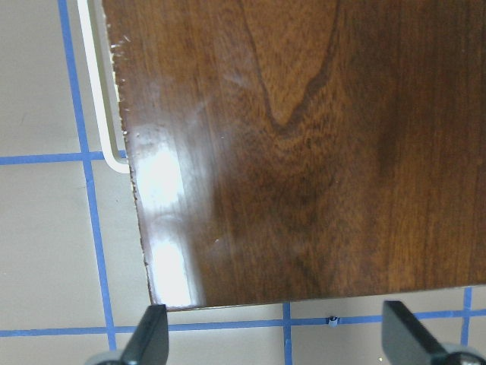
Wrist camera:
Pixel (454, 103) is 0.0 cm above the table.
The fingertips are 7.5 cm off the table.
